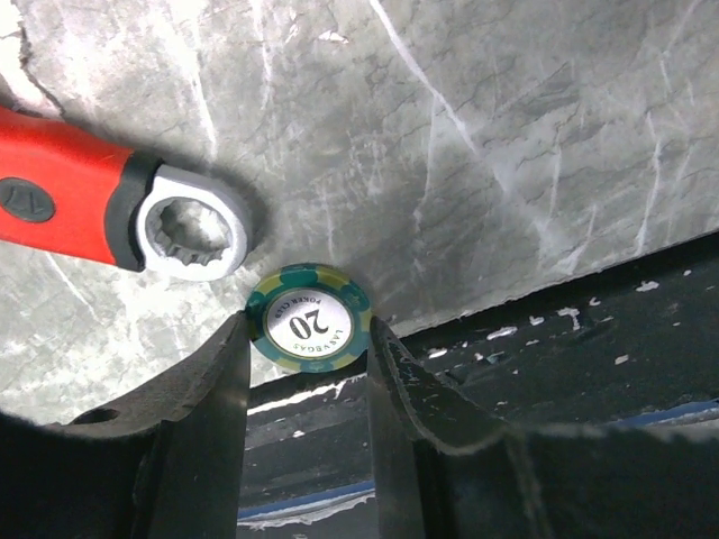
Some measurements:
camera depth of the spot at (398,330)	6.2 in
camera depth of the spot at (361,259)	5.6 in
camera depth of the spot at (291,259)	5.6 in
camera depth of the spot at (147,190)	4.5 in
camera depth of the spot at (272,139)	4.7 in
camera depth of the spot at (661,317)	5.9 in
